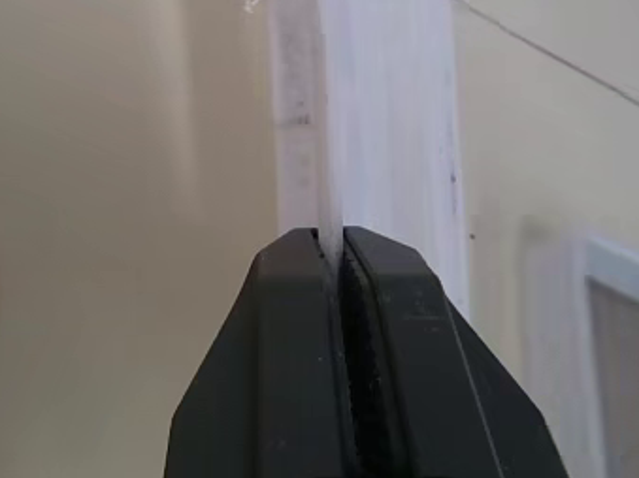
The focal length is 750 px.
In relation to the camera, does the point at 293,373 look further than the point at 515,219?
No

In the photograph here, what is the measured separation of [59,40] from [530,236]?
0.16 metres

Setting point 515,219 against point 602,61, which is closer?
point 515,219

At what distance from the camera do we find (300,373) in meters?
0.07

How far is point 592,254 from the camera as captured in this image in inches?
10.38

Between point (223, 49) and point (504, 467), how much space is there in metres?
0.15

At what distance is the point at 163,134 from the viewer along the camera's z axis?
170 mm

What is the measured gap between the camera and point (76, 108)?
15.7cm

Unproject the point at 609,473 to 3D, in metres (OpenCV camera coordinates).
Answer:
(0.088, 0.072, 0.240)

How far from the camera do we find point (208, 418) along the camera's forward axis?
65 mm

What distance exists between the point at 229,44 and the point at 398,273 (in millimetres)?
129

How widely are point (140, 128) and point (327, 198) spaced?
0.08m

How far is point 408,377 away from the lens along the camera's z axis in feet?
0.22

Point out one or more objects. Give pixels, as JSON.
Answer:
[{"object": "flat white insert card", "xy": [364, 72]}]

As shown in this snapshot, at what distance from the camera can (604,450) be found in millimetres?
239

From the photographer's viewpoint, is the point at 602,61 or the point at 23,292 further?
the point at 602,61

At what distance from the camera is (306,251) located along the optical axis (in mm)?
87

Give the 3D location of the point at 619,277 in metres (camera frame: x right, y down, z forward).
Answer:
(0.106, 0.013, 0.275)
